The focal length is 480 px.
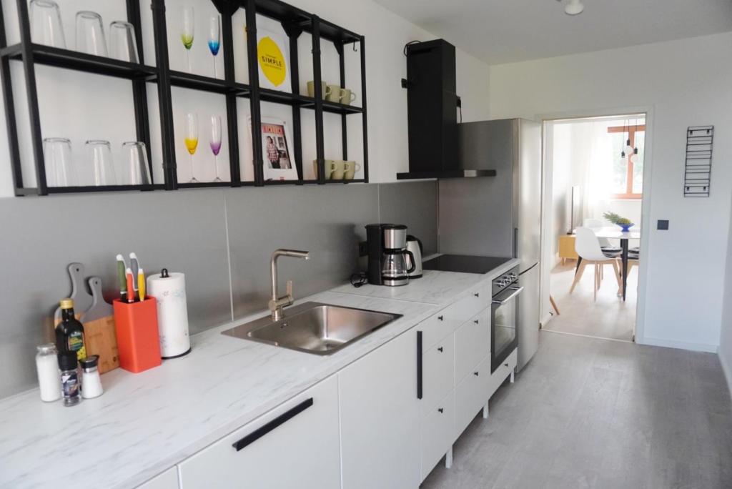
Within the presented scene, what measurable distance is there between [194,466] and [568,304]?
17.2 feet

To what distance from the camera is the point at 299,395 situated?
1411 mm

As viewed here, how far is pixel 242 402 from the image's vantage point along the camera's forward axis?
4.22 ft

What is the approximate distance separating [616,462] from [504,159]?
197 centimetres

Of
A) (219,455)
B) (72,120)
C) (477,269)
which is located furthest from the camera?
(477,269)

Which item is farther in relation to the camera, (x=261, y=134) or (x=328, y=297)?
(x=328, y=297)

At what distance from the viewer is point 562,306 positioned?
18.2 ft

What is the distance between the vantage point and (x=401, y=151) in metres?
3.24

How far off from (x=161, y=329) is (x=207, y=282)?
1.19 feet

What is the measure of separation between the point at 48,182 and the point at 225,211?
0.69m

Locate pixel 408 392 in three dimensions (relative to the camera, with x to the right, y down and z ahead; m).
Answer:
(0.18, 0.62, 2.01)

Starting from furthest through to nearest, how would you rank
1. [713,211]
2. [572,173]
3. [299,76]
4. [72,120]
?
[572,173], [713,211], [299,76], [72,120]

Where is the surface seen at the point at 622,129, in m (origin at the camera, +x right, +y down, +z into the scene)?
(4.62, -2.06, 8.64)

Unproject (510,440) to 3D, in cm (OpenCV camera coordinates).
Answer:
(83, 112, 275)

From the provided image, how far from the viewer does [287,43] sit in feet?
7.30

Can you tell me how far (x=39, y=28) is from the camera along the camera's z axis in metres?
1.32

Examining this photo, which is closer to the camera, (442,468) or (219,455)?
(219,455)

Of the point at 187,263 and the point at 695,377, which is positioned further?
the point at 695,377

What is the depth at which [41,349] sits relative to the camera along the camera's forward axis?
51.6 inches

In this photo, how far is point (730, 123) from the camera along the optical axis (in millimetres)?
3719

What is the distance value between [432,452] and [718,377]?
2.56 m

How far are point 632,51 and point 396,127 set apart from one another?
2.35 meters

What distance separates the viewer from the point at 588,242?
6.01 meters
